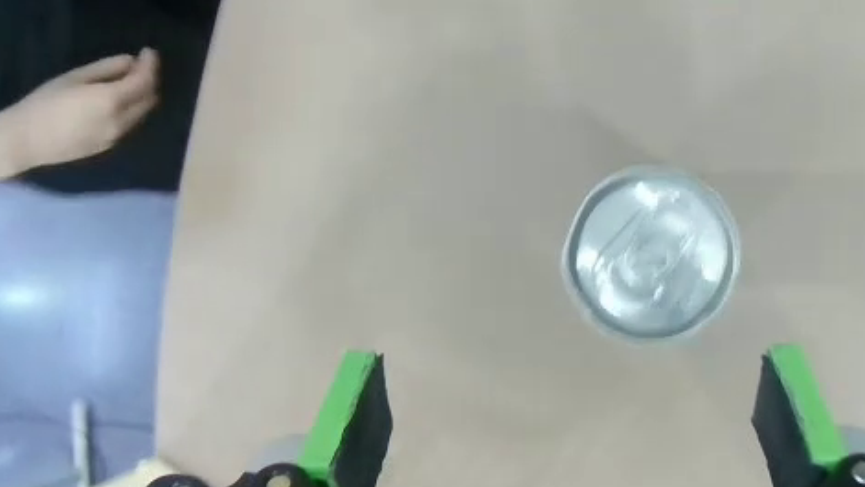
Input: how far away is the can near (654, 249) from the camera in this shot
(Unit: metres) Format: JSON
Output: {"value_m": 0.195}
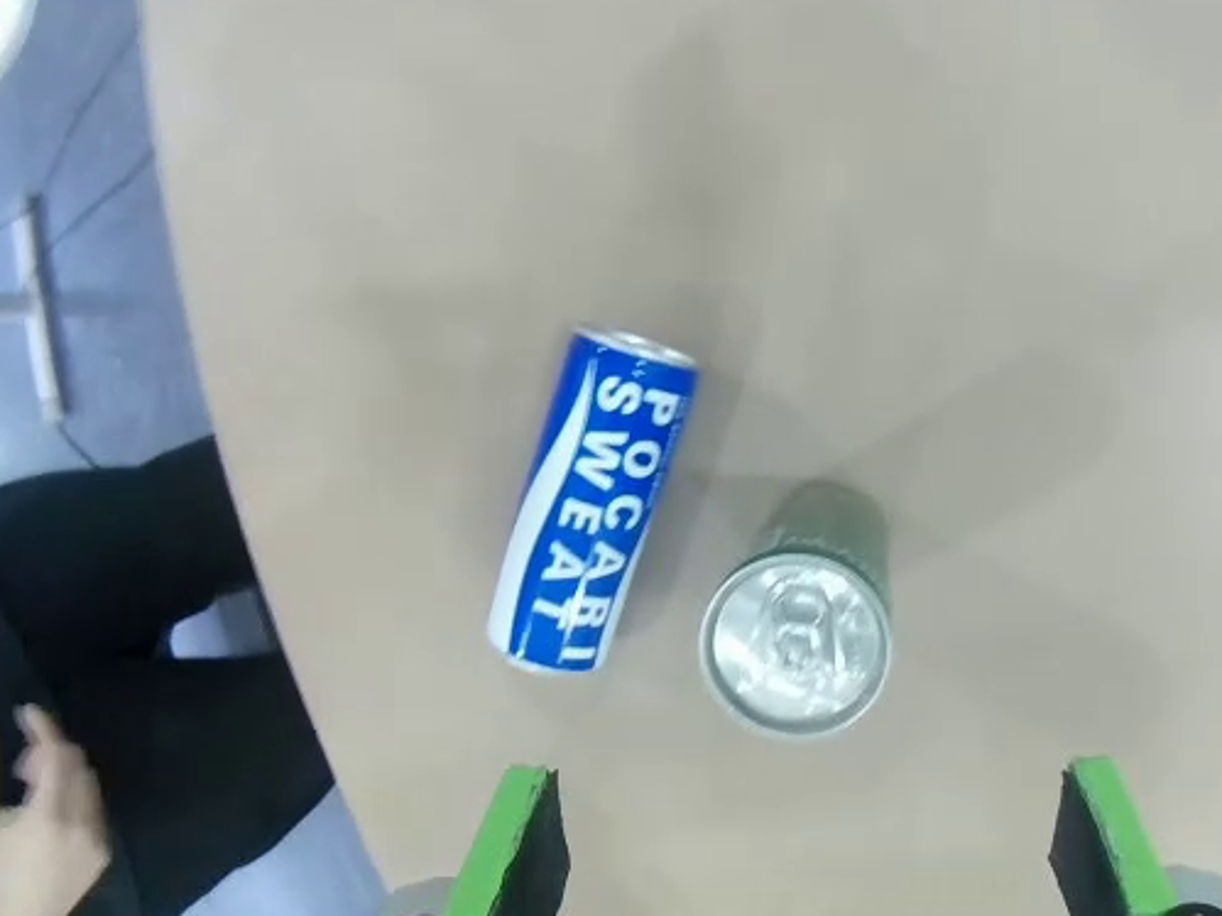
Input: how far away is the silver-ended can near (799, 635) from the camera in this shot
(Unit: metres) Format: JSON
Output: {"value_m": 0.238}
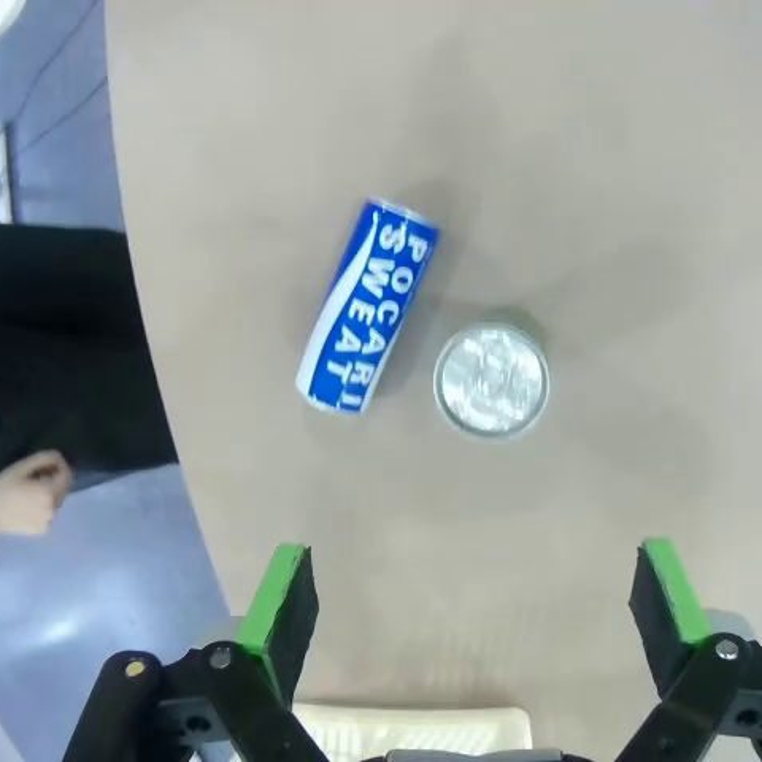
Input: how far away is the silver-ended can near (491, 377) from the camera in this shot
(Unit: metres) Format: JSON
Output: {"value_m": 0.255}
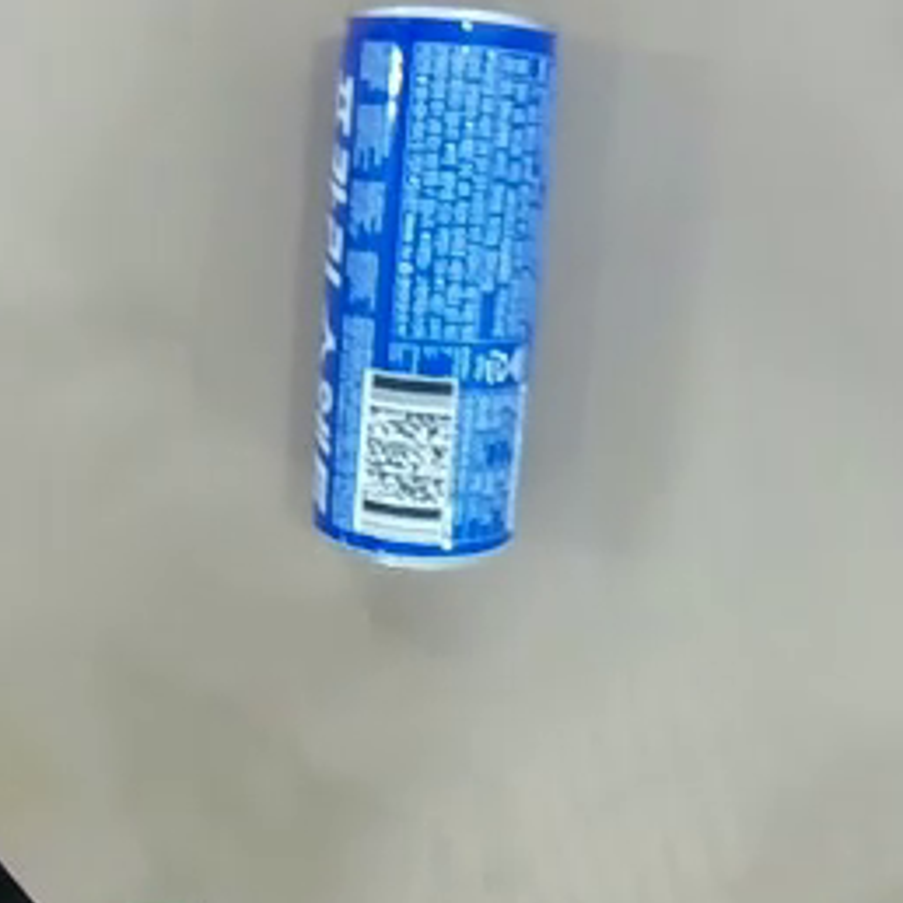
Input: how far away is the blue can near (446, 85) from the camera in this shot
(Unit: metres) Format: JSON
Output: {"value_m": 0.270}
